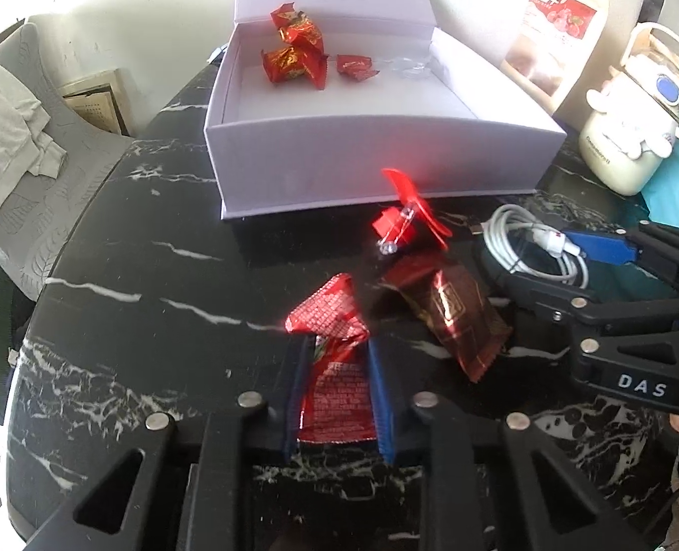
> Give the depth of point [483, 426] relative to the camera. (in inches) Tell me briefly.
From the lens, point [483, 426] is about 2.7 inches away.
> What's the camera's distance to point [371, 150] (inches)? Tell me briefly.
The range from the camera to point [371, 150] is 5.6 inches.
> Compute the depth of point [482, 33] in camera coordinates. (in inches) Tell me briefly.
Point [482, 33] appears at a camera distance of 10.1 inches.
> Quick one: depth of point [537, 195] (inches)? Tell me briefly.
By my estimate, point [537, 195] is 7.8 inches from the camera.
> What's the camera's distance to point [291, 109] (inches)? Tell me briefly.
Point [291, 109] appears at a camera distance of 8.6 inches.
